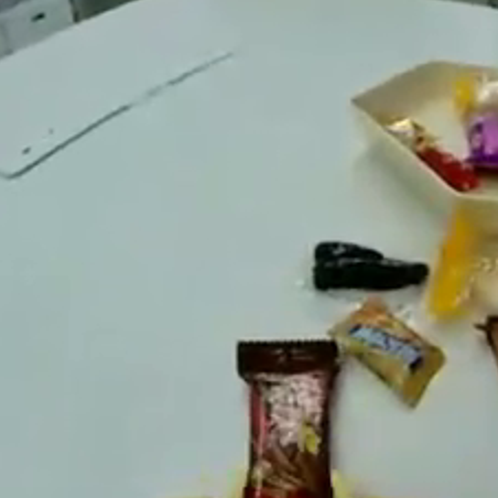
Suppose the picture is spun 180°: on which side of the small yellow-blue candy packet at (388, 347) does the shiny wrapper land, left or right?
right

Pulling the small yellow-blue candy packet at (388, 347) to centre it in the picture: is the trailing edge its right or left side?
right

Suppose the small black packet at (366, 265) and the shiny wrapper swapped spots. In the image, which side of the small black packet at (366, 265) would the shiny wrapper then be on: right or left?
right

